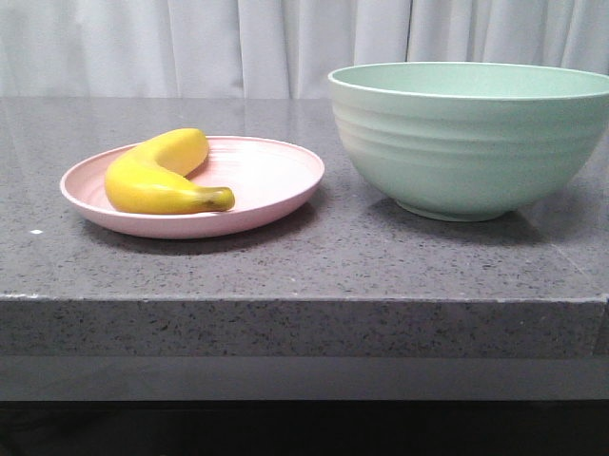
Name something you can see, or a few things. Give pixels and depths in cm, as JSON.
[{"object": "yellow banana", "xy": [151, 178], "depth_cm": 28.5}, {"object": "green ribbed bowl", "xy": [445, 142], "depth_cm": 27.0}, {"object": "pink plate", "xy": [269, 176], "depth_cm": 42.9}, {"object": "white curtain", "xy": [49, 48], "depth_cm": 80.5}]
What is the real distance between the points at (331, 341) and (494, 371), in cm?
11.3
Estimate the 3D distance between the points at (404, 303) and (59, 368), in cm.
21.7
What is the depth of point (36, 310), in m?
0.254
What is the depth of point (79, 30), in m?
0.806
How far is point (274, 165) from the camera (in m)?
0.438
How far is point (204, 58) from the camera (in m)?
0.810
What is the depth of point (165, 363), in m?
0.292
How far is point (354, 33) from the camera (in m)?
0.817
